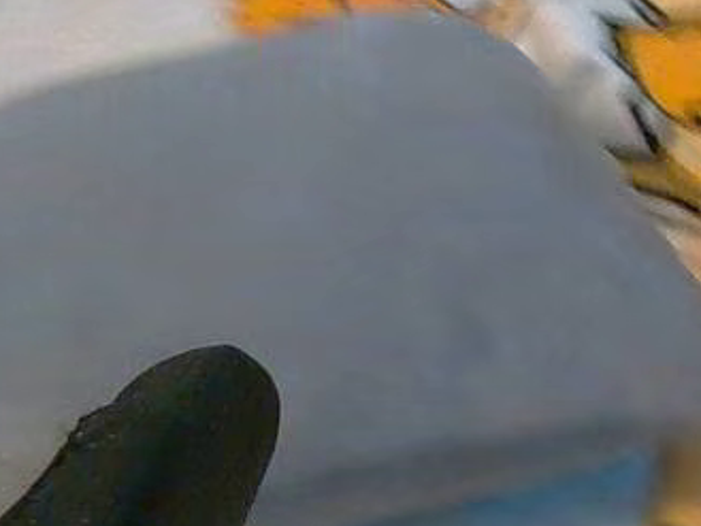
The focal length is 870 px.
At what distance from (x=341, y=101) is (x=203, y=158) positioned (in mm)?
55

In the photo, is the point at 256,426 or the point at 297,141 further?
the point at 297,141

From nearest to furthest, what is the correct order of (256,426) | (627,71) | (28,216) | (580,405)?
(256,426) → (580,405) → (28,216) → (627,71)

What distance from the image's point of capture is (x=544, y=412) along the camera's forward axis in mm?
267

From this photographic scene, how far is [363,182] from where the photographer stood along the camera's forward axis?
30.5cm

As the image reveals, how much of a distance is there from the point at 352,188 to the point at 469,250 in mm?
47

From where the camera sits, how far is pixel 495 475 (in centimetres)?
29.2

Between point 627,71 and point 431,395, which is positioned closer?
point 431,395

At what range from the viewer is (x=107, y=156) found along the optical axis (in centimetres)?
33.1

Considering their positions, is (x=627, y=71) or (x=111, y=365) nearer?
(x=111, y=365)

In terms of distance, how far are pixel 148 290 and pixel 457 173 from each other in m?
0.108

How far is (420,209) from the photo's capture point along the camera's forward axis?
0.295 m

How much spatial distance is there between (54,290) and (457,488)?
146 millimetres

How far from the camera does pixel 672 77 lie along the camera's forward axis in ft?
1.509

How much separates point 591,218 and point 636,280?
27 millimetres

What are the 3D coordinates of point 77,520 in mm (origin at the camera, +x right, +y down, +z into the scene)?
(-20, 19, 68)

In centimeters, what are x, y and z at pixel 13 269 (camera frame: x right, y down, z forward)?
(-10.7, 0.3, 30.4)

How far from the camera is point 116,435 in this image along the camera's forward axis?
8.1 cm

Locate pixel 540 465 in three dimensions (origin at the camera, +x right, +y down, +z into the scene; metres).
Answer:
(0.064, 0.068, 0.288)

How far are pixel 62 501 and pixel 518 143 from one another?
0.263 metres

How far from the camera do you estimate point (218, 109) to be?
1.118 ft

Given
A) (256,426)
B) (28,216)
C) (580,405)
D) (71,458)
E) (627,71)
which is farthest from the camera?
(627,71)

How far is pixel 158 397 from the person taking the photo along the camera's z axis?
3.47 inches
